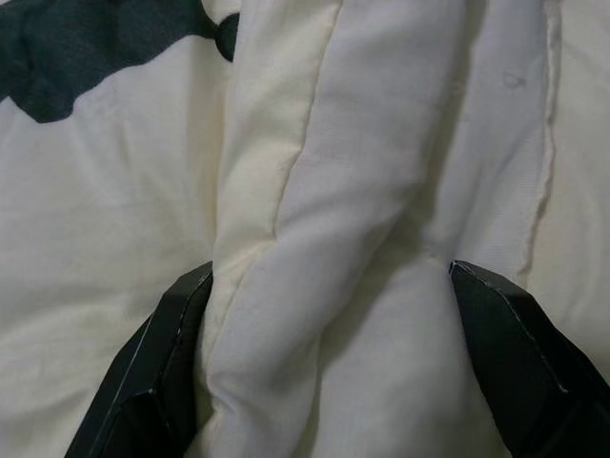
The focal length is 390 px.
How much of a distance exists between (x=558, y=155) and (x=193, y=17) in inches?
4.73

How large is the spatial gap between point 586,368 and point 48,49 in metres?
0.150

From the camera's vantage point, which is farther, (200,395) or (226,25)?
(226,25)

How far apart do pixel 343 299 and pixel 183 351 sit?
0.034 meters

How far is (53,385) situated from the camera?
0.297 feet

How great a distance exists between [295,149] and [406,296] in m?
0.046

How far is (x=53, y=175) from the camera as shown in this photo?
0.340 feet

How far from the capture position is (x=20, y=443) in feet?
0.288

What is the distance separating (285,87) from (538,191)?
88 millimetres

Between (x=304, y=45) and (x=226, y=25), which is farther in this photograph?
(x=226, y=25)

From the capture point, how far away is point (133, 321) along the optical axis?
3.87 inches

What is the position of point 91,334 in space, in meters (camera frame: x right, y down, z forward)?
(-0.053, 0.028, 0.096)

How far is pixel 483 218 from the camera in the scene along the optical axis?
0.117 metres

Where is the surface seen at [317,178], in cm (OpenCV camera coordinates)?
(0.3, -0.9, 7.8)

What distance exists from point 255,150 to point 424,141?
0.129 ft

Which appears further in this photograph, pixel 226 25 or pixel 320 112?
pixel 226 25

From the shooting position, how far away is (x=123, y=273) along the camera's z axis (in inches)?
3.93

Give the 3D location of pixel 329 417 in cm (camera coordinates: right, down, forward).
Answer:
(0.5, 4.3, 8.5)

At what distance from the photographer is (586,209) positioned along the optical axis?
11.7cm

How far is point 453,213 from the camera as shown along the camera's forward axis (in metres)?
0.112

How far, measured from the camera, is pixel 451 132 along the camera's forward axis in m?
0.109
